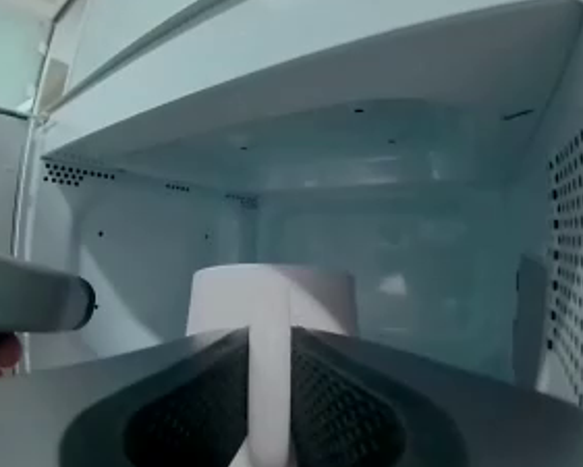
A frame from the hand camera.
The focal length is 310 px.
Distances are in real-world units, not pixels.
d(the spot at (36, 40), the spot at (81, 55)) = 120 cm.
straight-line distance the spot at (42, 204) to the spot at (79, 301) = 15 cm.
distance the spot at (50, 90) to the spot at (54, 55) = 30 cm.
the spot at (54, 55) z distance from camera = 171 cm.
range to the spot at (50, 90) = 171 cm.
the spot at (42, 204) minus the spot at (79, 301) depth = 9 cm.
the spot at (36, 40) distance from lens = 163 cm.
